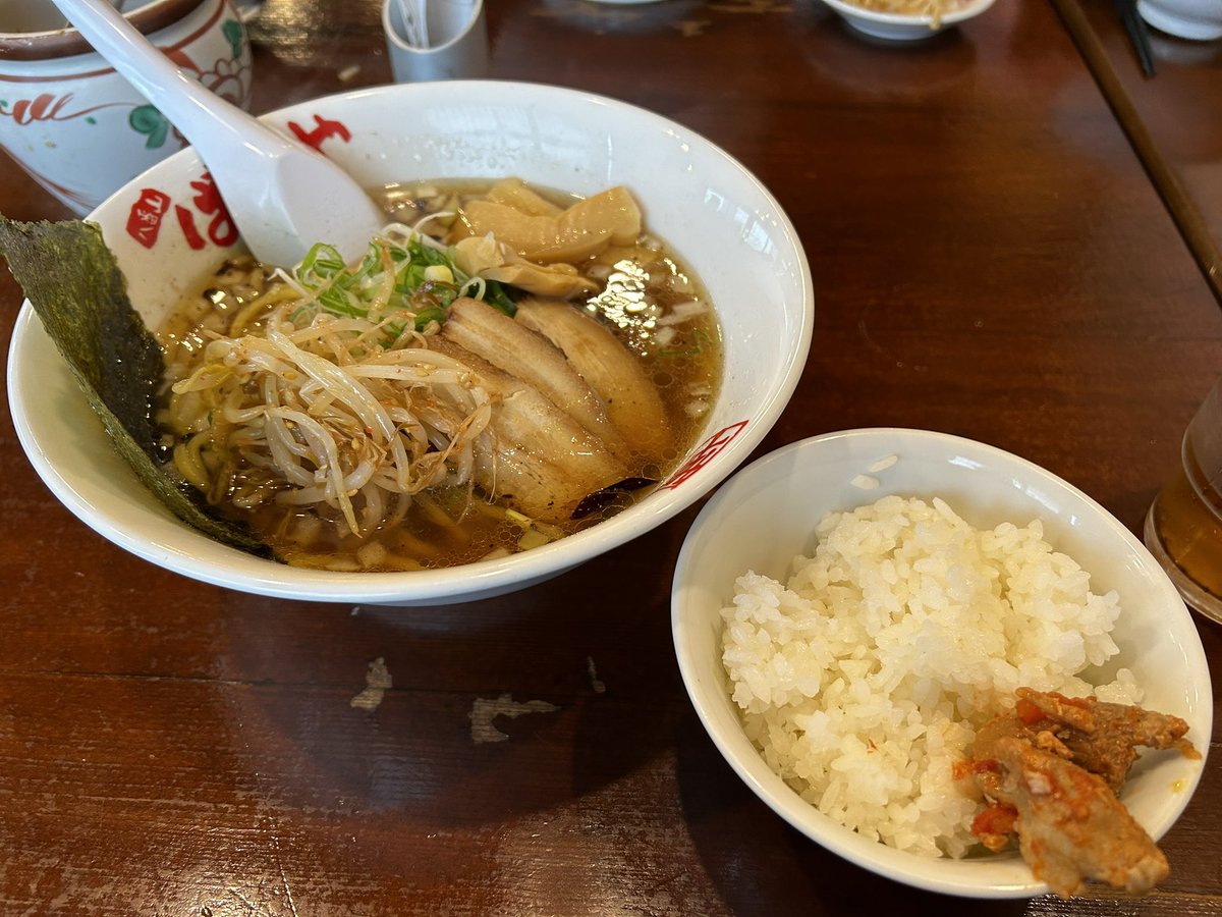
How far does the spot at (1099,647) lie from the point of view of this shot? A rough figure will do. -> 221 mm
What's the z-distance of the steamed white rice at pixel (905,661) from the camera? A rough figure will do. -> 217 mm
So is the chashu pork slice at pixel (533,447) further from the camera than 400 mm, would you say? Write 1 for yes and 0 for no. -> 0
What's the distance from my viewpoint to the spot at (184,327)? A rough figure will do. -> 301 mm
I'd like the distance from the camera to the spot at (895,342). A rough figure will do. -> 324 mm
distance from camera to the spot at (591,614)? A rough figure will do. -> 259 mm
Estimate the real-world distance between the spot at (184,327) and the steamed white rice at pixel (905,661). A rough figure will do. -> 221 mm
